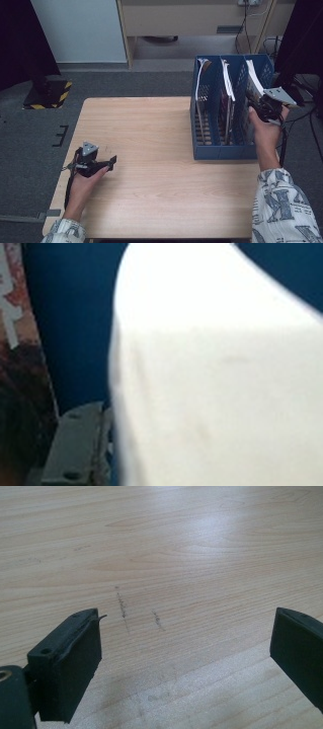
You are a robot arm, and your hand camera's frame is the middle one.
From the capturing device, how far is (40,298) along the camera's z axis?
0.725 feet

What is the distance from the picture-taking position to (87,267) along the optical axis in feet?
0.71

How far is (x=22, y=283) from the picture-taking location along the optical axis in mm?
190

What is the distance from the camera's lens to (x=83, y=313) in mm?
223

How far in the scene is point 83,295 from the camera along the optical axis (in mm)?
220

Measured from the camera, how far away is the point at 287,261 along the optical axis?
0.21 meters

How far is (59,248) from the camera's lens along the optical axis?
21.3 centimetres

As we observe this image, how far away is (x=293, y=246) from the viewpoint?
0.21m

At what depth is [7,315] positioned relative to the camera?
178 mm
